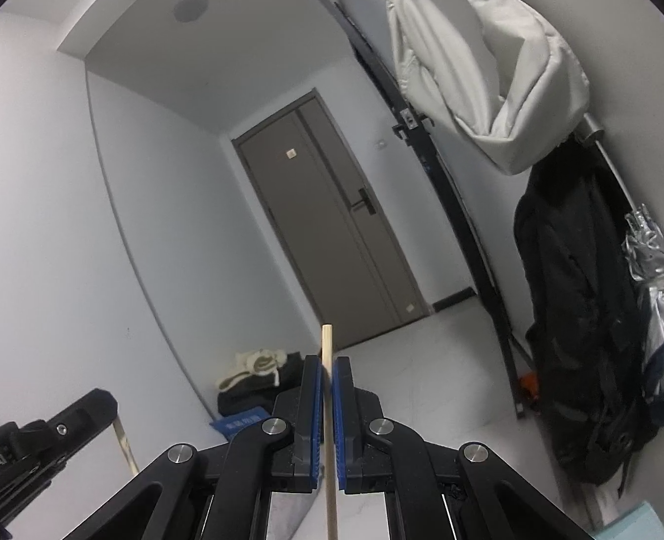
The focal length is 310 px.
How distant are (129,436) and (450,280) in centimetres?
216.6

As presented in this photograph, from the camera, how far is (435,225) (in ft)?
6.942

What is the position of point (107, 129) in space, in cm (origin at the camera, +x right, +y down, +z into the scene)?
(-115.5, -74.9, 114.3)

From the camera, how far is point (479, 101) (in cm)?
24.1

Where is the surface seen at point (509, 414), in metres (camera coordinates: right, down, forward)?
(0.611, 0.482, 0.828)

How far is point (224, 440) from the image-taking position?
3.538ft

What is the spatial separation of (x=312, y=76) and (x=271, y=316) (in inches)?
74.42

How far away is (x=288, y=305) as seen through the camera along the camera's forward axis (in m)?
2.266

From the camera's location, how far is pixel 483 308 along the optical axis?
1.797 m

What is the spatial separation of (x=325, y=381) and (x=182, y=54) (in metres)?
2.515

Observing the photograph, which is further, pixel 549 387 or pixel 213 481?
pixel 549 387

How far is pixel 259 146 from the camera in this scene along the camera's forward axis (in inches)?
91.53

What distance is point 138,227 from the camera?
118.1 centimetres

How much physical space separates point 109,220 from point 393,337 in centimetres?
192.1

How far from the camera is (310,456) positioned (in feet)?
0.229

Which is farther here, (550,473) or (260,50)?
(260,50)

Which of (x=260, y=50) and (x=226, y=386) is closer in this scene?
(x=226, y=386)

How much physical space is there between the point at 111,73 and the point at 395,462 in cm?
225.1

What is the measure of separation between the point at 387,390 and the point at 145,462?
116.6 centimetres

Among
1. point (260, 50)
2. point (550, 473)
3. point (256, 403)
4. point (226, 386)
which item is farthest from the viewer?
point (260, 50)

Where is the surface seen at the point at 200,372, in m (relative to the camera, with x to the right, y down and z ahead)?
(-0.567, 0.437, 1.177)

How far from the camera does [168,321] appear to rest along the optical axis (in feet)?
3.748

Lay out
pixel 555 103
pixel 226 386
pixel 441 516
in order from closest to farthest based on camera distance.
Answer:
1. pixel 441 516
2. pixel 555 103
3. pixel 226 386
